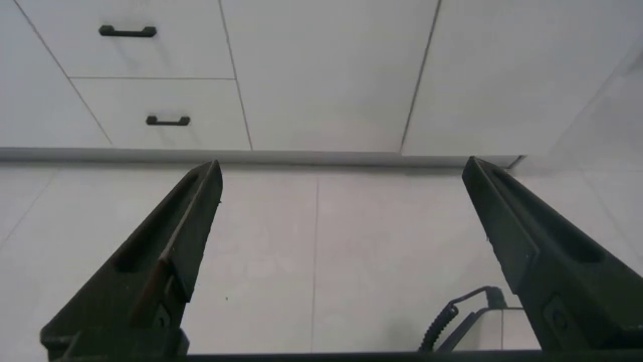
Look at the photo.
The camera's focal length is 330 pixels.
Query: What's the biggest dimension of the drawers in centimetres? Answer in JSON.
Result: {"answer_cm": 35.0}
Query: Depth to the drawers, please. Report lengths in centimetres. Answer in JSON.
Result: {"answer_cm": 72.2}
